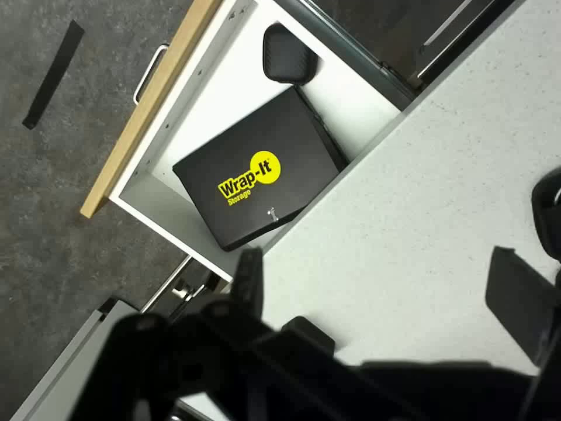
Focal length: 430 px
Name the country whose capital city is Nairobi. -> Nairobi is the capital of Kenya.
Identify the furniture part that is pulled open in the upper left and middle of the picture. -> It is an open white drawer with a light wood front.
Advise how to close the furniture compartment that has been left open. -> Push its front gently and evenly.
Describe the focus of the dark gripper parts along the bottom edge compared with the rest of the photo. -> The gripper parts at the bottom look blurrier than the scene beyond them.
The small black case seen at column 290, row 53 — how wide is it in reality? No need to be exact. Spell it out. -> Three inches
